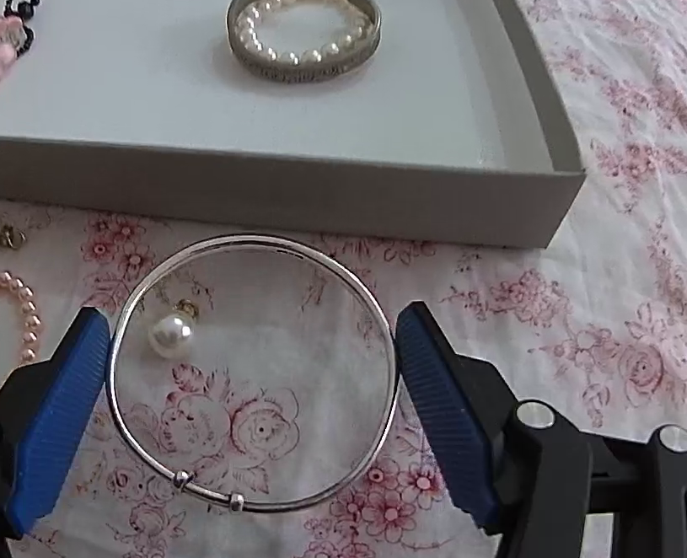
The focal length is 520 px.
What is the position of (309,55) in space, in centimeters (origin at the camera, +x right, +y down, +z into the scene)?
(-1.2, -9.0, 19.6)

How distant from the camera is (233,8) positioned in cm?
20.3

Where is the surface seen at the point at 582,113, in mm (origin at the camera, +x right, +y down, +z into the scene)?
(109, -68, 207)

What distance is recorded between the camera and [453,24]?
234 mm

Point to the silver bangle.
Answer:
(256, 376)

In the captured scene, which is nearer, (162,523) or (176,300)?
(162,523)

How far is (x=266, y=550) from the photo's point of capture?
0.113 metres

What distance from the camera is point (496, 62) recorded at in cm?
20.7

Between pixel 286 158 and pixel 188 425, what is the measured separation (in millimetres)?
74

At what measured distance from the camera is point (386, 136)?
0.611 feet

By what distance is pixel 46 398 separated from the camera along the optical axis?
0.080 m

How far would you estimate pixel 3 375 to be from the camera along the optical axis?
0.411 ft

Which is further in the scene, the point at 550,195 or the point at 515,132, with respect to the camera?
the point at 515,132

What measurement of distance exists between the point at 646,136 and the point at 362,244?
0.149 meters

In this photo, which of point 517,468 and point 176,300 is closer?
point 517,468

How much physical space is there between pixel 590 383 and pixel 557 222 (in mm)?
50

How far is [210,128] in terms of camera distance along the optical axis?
0.182 metres

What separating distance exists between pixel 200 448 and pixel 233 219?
7.0 centimetres
